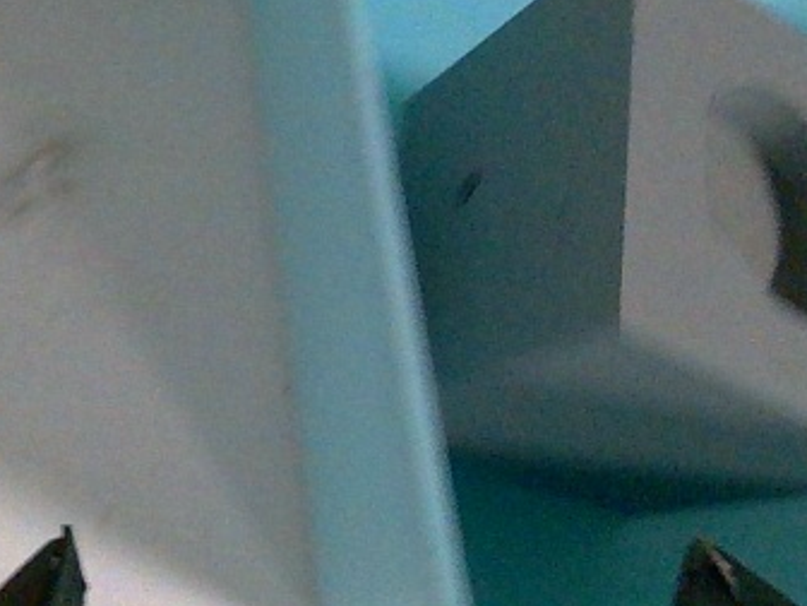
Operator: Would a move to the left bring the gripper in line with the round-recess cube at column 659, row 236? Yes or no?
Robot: No.
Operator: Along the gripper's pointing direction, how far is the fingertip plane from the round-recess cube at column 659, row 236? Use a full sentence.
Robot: In the gripper's forward direction, the gap from the tips to the round-recess cube at column 659, row 236 measures 3.5 inches.
